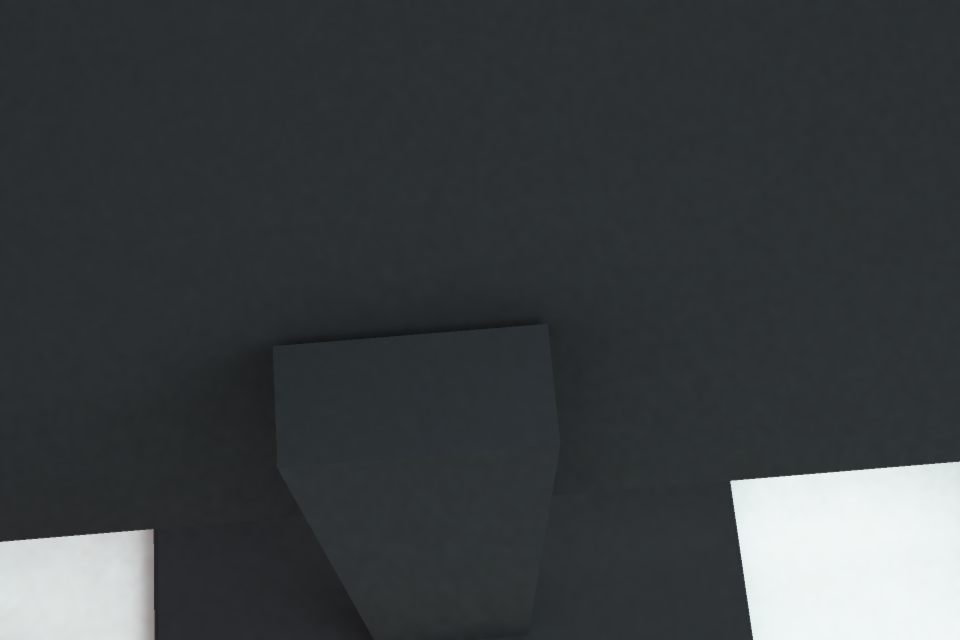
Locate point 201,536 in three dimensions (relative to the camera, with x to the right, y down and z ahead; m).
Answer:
(-0.105, 0.082, 0.552)

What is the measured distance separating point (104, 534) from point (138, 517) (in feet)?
0.477

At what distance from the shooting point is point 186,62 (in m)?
0.190

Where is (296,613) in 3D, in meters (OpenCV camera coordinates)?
(-0.068, 0.109, 0.542)

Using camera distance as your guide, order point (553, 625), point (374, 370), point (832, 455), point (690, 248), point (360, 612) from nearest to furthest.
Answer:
point (690, 248)
point (374, 370)
point (832, 455)
point (360, 612)
point (553, 625)

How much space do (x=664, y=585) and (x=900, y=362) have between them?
0.726ft

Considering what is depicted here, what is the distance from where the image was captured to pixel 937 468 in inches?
22.39

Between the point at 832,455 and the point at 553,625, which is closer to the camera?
the point at 832,455

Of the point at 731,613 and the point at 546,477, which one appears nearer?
the point at 546,477

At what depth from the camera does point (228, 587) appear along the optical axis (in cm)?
54.5

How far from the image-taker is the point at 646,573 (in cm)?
54.6

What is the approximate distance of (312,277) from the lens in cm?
26.3

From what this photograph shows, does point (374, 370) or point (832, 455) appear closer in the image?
point (374, 370)

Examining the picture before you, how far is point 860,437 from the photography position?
0.408 meters

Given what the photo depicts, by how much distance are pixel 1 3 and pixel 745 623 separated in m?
0.424

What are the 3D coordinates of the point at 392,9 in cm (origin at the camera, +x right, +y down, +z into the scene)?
(-1.1, -3.9, 18.2)

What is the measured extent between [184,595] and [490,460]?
286 millimetres

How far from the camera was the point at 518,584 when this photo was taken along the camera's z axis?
1.418ft

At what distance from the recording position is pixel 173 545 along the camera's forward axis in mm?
551

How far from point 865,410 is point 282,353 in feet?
0.549

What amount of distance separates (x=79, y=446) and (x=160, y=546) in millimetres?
207

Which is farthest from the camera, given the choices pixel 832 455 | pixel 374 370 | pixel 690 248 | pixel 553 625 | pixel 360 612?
pixel 553 625

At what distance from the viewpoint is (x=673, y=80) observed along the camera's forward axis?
20.6 cm
